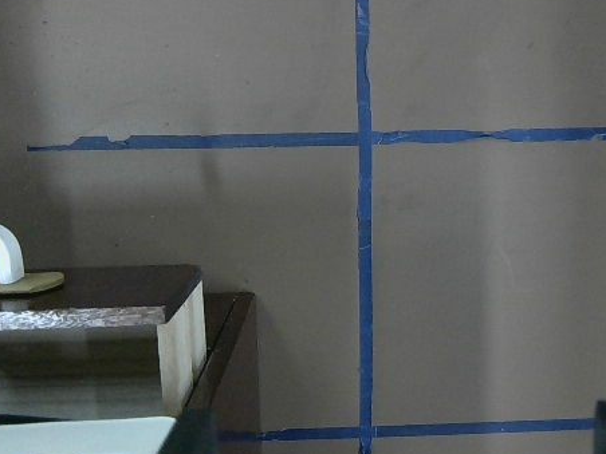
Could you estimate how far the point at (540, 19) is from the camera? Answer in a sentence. The camera depth at the point at (540, 19) is 17.3 inches.
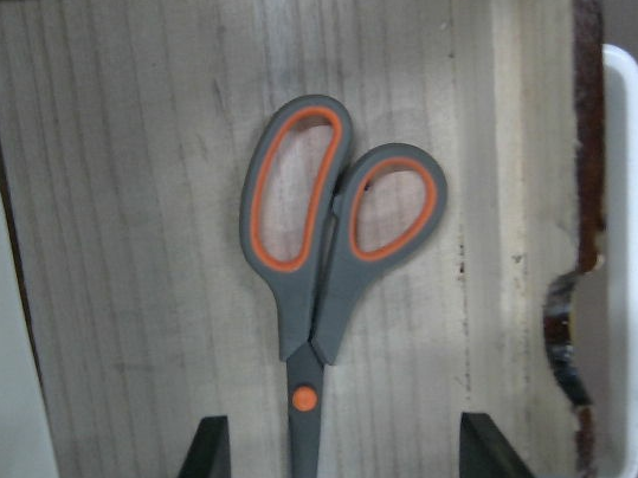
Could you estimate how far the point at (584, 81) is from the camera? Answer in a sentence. The camera depth at the point at (584, 81) is 6.0 inches.
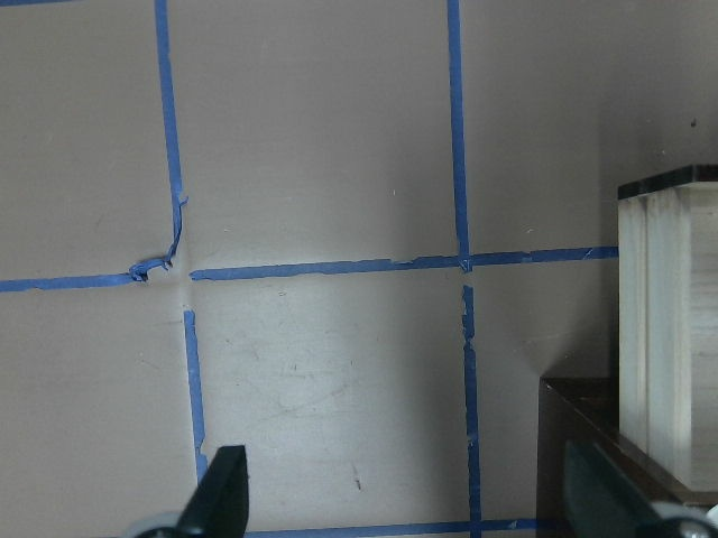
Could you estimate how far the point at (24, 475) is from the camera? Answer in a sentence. The camera depth at the point at (24, 475) is 18.3 inches.
